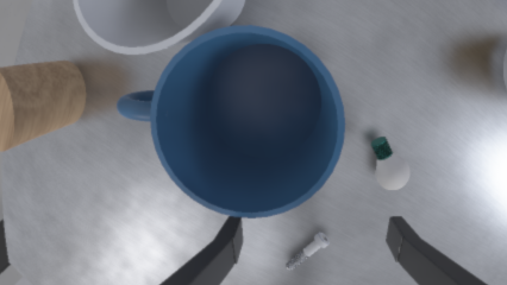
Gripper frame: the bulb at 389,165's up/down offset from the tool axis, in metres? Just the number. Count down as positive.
-0.007
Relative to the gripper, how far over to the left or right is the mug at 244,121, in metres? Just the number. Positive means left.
0.043
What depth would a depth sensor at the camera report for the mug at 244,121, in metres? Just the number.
0.189
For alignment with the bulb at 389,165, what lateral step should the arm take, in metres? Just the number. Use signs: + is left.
-0.053
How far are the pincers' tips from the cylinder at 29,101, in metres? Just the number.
0.190
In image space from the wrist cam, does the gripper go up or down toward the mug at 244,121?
up
